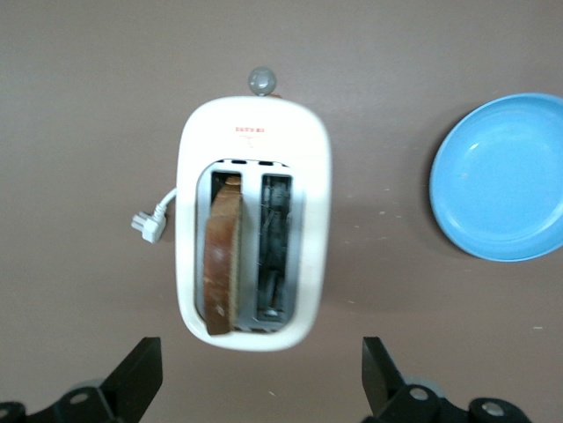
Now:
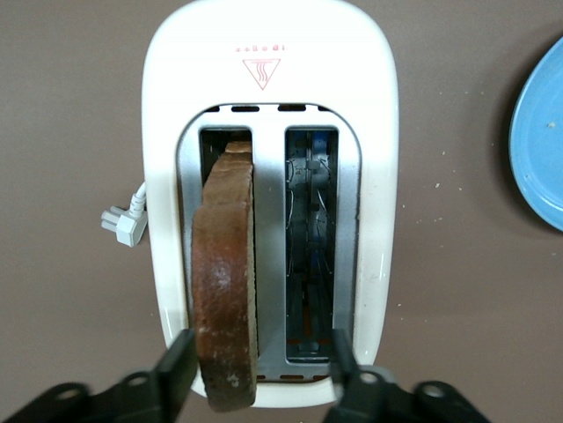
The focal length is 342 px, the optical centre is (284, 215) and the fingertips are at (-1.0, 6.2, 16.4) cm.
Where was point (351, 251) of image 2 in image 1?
[297, 249]
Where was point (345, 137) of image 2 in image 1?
[296, 182]
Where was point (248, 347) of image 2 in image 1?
[229, 292]
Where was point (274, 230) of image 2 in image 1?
[252, 234]
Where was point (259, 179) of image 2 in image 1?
[245, 203]
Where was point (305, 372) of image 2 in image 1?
[267, 327]
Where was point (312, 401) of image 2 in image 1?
[270, 346]
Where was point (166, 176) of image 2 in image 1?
[189, 199]
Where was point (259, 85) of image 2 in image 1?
[247, 149]
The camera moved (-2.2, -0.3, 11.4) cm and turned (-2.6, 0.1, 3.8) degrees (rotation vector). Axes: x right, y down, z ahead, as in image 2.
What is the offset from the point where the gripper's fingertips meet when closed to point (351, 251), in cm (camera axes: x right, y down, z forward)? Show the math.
In image 1: (297, 249)
Lens distortion: small
With the camera's turn undone = (297, 249) rotated by (2.6, -0.1, -3.8) degrees = (298, 232)
Shift in x = 298 - 351 = -53 px
Pixels from centre = 298 - 284 = 14 px
Depth = (focal length · move right - pixels from centre · move ahead) / shift = (342 · (-2.2) - 14 · 11.4) / (-53) = (-752.4 - 159.6) / (-53) = -912 / (-53) = 17.2 cm
Right of the camera = (x - centre x) · depth / focal length = (351 - 284) · 17.2 / 342 = 3.4 cm
Down from the camera = (y - centre y) · depth / focal length = (251 - 215) · 17.2 / 342 = 1.8 cm
Offset = (right, down, depth) - fingertips = (3.4, 1.8, 17.2) - (-1.0, 6.2, 16.4) = (4.4, -4.4, 0.8) cm
Would closing now pinch that exact spot? no
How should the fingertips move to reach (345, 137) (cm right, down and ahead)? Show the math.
In image 1: (296, 182)
Lens distortion: small
With the camera's turn undone = (296, 182) rotated by (2.6, -0.1, -3.8) degrees = (293, 166)
Shift in x = 293 - 345 = -52 px
Pixels from centre = 293 - 284 = 9 px
Depth = (focal length · move right - pixels from centre · move ahead) / shift = (342 · (-2.2) - 9 · 11.4) / (-52) = (-752.4 - 102.6) / (-52) = -855 / (-52) = 16.4 cm
Right of the camera = (x - centre x) · depth / focal length = (345 - 284) · 16.4 / 342 = 2.9 cm
Down from the camera = (y - centre y) · depth / focal length = (137 - 215) · 16.4 / 342 = -3.7 cm
Offset = (right, down, depth) - fingertips = (2.9, -3.7, 16.4) - (-1.0, 6.2, 16.4) = (3.9, -9.9, 0.0) cm
Would closing now pinch that exact spot? no
